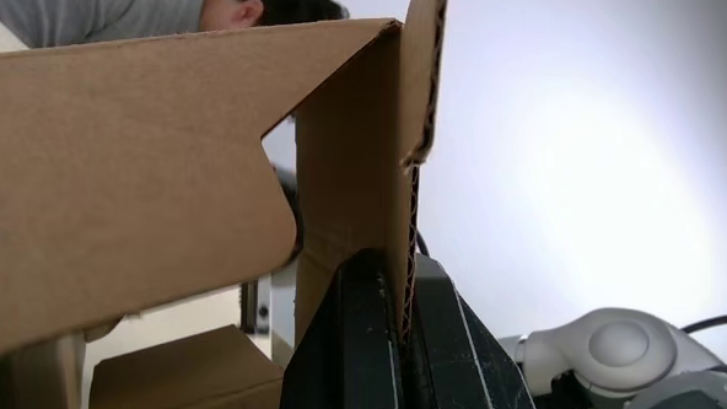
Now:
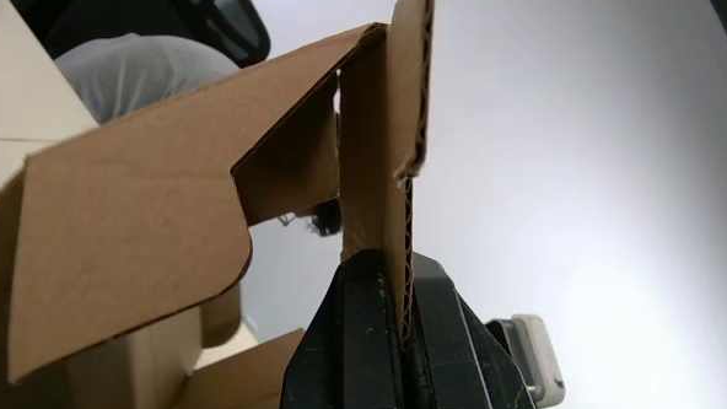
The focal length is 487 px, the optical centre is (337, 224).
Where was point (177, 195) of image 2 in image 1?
moved
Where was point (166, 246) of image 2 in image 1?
moved
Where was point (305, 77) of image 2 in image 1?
moved
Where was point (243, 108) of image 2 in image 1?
moved
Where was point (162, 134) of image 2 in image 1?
on the gripper
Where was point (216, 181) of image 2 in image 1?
moved
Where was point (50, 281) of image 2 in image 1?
on the gripper
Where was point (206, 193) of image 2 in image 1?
moved
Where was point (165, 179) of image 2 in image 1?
moved
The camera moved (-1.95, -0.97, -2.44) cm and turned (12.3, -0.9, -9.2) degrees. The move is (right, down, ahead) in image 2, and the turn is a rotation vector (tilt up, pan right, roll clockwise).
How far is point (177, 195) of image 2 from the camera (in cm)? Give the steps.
In image 1: it moved, so can't triangulate
Depth: about 6.9 cm
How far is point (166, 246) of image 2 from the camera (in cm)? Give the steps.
In image 1: it moved, so can't triangulate
Depth: about 6.6 cm
